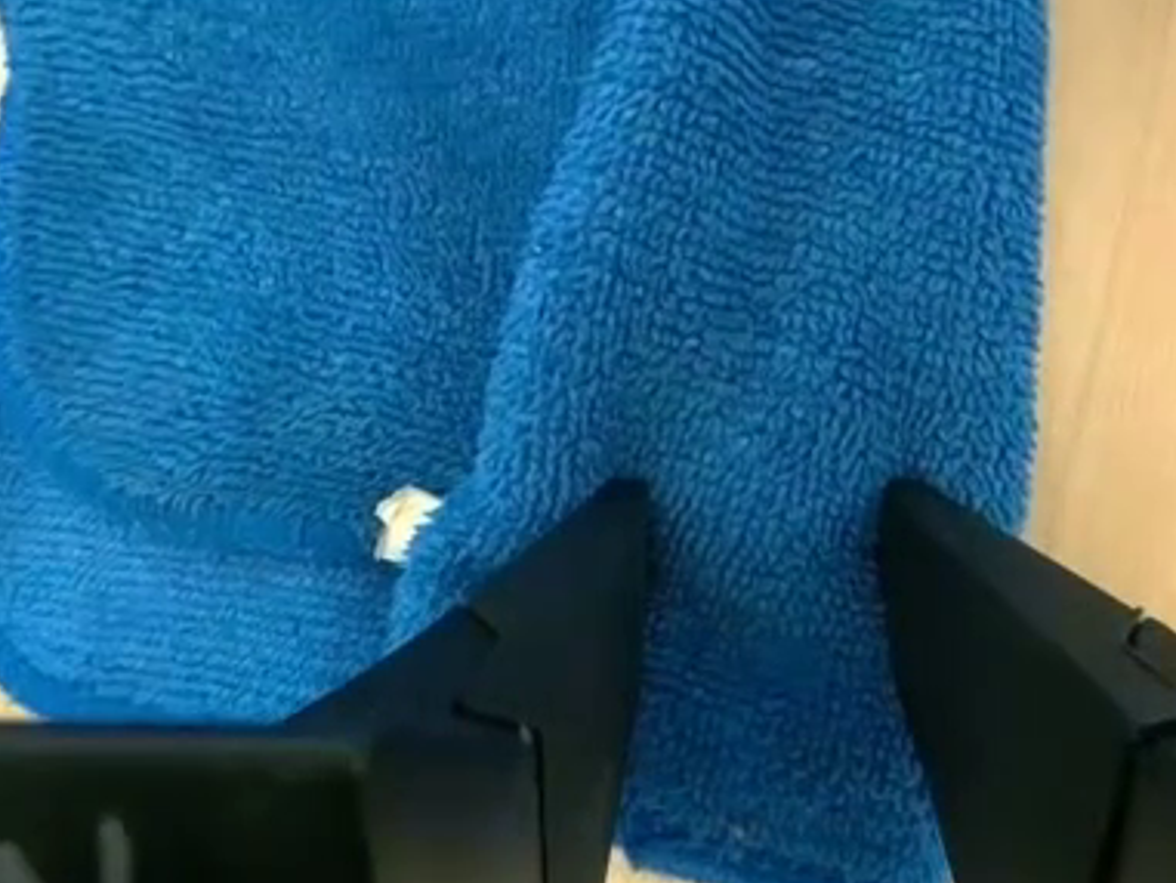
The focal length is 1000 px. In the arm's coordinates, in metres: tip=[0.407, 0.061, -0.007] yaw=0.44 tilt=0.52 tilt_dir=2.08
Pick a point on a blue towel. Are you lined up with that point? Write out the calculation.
Blue towel: pixel (745, 461)
Spot straight below the gripper: (767, 540)
Gap right in the image ≈ -0.002 m
Gap up in the image ≈ 0.008 m
Image right, in the arm's axes = (cos(yaw), sin(yaw)) = (cos(0.44), sin(0.44)) = (0.905, 0.426)
Image up, in the arm's axes = (-sin(yaw), cos(yaw)) = (-0.426, 0.905)
Move = gap right · image right + gap up · image up = -0.002 · (0.905, 0.426) + 0.008 · (-0.426, 0.905) = (-0.005, 0.006) m
Target = tip + move = (0.407, 0.061) + (-0.005, 0.006) = (0.402, 0.067) m
Distance to move = √((-0.005)² + 0.006²) = 0.008 m
Lined up (within 0.02 m)? 0.008 < 0.02, so yes
